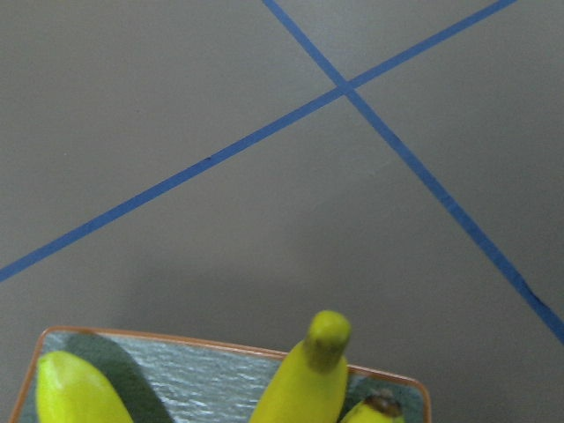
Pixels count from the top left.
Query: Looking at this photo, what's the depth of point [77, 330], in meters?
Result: 0.225
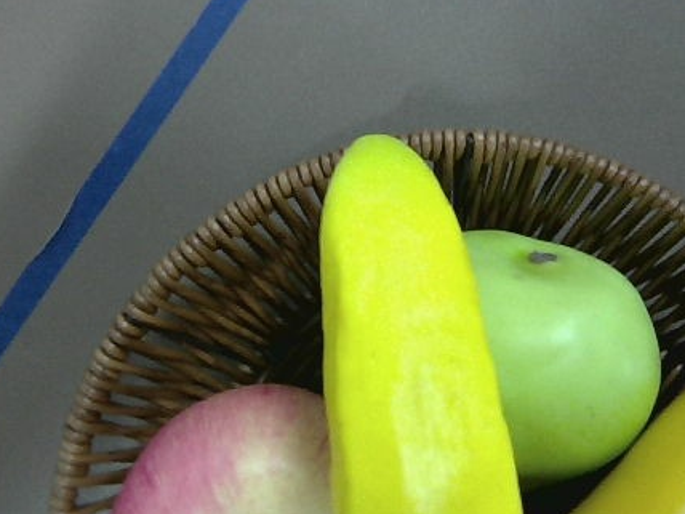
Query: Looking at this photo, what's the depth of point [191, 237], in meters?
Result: 0.208
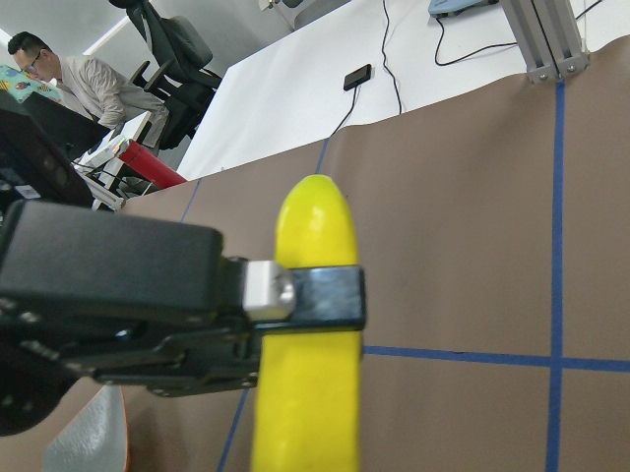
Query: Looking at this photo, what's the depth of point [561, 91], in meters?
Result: 0.570
